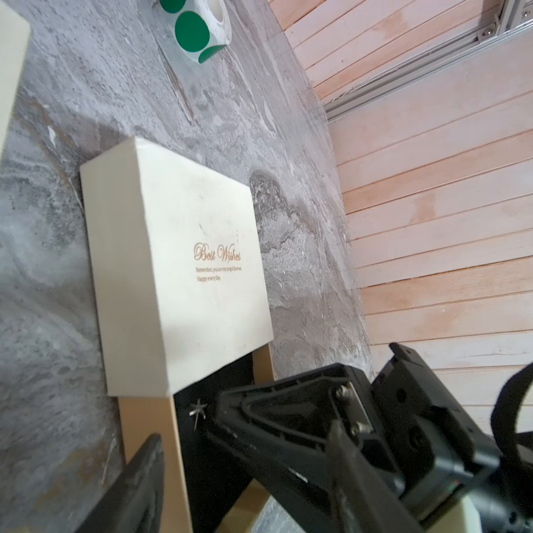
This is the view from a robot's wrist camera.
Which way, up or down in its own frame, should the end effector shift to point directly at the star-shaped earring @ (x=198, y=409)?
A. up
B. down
B.

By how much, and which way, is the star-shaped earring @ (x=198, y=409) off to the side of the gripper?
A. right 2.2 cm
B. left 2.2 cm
B.

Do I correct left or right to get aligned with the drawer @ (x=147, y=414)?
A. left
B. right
A.

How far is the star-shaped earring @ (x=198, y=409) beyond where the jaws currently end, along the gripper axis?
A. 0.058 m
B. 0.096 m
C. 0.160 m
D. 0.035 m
D.

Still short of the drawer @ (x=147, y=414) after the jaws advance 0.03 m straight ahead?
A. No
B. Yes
A.

